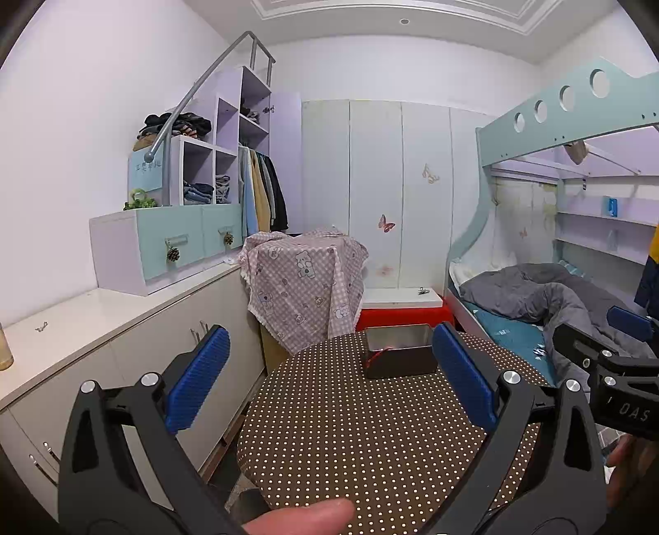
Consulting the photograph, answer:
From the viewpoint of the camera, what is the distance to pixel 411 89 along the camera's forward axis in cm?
160.8

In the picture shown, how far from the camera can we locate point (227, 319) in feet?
3.356

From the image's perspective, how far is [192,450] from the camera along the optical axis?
2.073 ft

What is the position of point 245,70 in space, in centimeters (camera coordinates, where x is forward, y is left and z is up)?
(120.8, 52.8, 113.9)

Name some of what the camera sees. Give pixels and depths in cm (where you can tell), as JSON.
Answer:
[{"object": "tin", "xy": [399, 354], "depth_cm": 42.1}, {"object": "red cord", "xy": [372, 357]}]

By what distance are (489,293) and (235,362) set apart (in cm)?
147.5

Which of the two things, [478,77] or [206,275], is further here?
[478,77]

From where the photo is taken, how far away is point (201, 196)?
0.996 m

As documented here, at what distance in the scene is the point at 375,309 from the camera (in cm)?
162.4

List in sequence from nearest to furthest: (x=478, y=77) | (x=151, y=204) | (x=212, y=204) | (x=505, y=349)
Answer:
1. (x=505, y=349)
2. (x=151, y=204)
3. (x=212, y=204)
4. (x=478, y=77)

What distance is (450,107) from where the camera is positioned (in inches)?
62.60

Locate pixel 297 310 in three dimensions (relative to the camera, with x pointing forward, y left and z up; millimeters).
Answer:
(1229, 162, -278)

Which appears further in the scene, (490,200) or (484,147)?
(490,200)

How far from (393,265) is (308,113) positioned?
1337 millimetres

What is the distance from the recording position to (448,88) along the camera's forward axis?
1562mm

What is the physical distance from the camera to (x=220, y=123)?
4.102 ft

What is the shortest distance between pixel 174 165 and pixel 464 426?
1.161 metres

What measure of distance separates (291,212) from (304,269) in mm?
726
